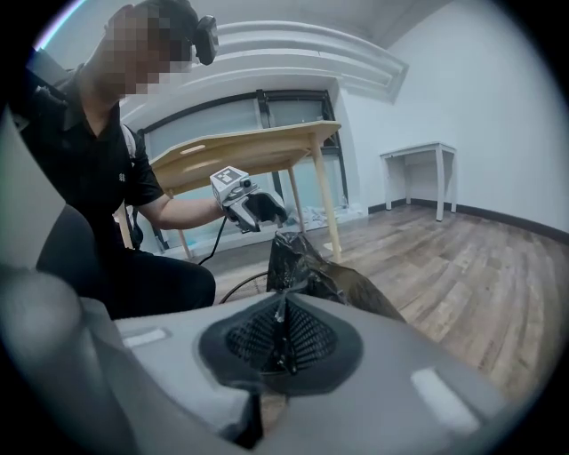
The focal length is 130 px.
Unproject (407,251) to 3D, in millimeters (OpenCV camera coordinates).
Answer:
(783, 153, 678)

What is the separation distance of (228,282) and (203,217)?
1.974 feet

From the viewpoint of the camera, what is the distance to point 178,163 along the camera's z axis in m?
0.514

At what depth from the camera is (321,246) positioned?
3.397 feet

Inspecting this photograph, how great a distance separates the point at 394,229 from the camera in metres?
1.010

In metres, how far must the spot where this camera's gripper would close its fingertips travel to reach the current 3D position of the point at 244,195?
0.258

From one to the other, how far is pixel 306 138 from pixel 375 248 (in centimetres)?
82.2

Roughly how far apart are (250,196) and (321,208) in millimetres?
1448

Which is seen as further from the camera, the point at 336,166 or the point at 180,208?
the point at 336,166

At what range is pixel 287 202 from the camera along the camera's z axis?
5.421 feet

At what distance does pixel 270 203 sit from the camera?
307 millimetres

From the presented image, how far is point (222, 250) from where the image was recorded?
1.363m

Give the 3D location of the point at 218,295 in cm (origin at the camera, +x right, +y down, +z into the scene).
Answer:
(-39.0, 39.4, 67.6)

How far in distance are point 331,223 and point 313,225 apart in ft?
2.490

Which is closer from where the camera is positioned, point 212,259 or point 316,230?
point 212,259

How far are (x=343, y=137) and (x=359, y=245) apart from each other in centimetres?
142.1

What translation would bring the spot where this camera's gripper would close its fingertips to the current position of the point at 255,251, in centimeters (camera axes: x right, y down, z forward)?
(-27.2, 16.6, 109.6)

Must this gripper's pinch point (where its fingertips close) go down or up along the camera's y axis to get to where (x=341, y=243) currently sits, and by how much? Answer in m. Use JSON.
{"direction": "down", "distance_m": 0.078}

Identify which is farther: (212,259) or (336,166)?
(336,166)

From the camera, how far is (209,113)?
1.268m

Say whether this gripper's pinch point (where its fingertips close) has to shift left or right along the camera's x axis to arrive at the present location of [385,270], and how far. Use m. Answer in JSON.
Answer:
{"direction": "right", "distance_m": 0.528}

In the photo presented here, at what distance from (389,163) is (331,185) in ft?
3.067

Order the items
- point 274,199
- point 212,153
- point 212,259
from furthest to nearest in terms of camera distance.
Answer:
point 212,259
point 212,153
point 274,199

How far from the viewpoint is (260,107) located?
1314 mm

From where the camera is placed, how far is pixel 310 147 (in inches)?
24.62

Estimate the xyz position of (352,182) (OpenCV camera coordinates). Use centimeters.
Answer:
(85.4, -57.4, 156.6)

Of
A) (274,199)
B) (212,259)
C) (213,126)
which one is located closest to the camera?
(274,199)
